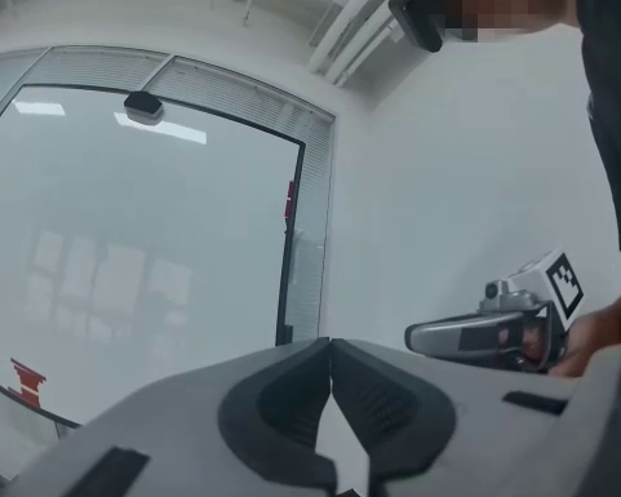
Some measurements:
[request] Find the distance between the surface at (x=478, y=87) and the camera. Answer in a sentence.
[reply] I'd estimate 22.5 in.
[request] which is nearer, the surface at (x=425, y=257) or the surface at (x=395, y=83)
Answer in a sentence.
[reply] The surface at (x=425, y=257) is closer.
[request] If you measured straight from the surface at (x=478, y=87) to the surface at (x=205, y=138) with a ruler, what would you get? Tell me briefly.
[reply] Estimated: 47.6 in.
